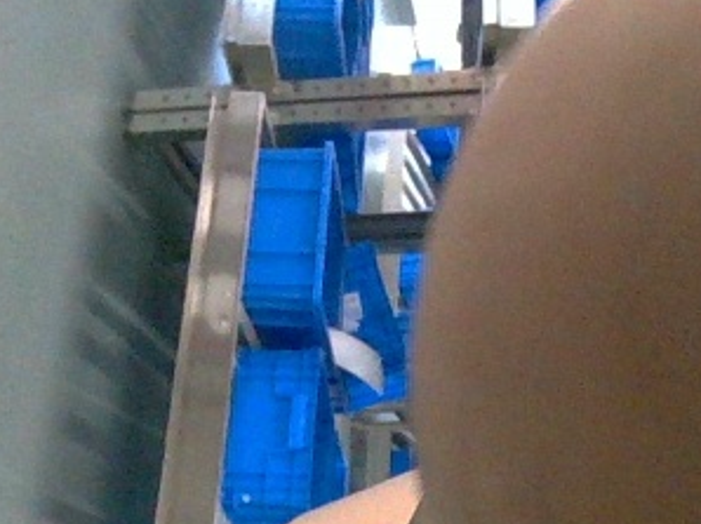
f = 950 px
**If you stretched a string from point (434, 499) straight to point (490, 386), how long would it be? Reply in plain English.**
Close to 1.1 centimetres.

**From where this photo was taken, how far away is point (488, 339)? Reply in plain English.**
Roughly 5.8 centimetres.

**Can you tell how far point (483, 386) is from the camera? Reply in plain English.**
5.9 centimetres.

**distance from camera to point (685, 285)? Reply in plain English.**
It's roughly 5.0 centimetres from the lens.

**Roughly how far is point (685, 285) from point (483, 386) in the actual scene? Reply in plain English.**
Around 1.5 centimetres, point to point.

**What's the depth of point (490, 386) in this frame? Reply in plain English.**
Roughly 5.8 centimetres.

